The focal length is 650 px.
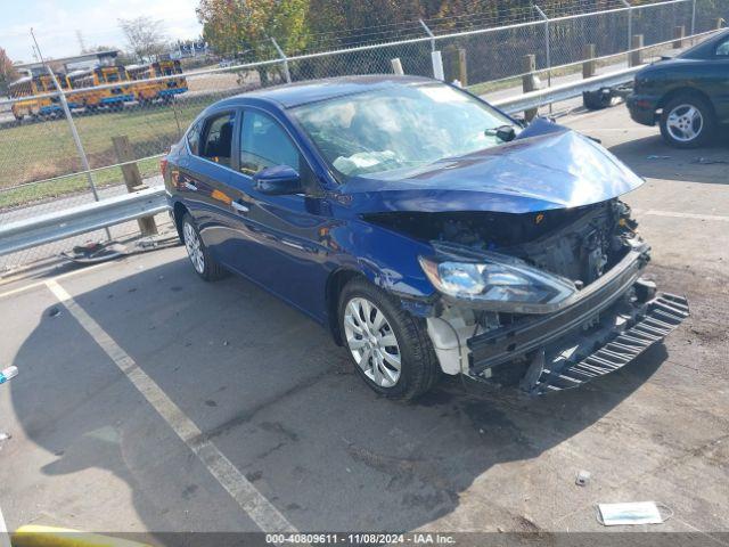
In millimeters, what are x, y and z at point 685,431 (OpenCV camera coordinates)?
(1638, 806, 3330)

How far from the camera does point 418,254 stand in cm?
344

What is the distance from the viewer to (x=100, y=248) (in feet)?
26.8

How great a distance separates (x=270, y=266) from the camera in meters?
4.89

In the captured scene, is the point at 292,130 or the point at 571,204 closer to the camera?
the point at 571,204

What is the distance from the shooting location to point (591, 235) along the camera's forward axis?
386 centimetres

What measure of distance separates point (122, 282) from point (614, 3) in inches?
790

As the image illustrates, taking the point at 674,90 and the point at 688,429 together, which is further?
the point at 674,90

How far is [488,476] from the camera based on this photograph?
320 cm

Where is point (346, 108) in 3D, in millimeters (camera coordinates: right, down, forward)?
(-126, -1172, 4645)

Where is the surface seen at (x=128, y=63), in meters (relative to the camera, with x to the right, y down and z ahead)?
(-17.29, -15.37, 47.69)

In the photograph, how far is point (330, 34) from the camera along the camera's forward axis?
23.6 m

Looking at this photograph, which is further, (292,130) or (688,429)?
(292,130)

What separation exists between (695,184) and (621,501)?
5.48 m

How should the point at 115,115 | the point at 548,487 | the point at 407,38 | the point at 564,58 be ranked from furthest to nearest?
the point at 407,38
the point at 564,58
the point at 115,115
the point at 548,487

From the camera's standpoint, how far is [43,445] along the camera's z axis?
4.04 meters

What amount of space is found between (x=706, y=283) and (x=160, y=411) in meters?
4.02

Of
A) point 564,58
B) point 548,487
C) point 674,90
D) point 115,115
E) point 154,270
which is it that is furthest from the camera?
point 564,58

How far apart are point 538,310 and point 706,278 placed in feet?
7.86

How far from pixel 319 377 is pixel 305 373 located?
5.1 inches

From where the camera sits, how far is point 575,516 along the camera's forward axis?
288cm

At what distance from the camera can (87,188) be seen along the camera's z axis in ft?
44.0

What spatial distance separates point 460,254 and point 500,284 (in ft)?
0.89
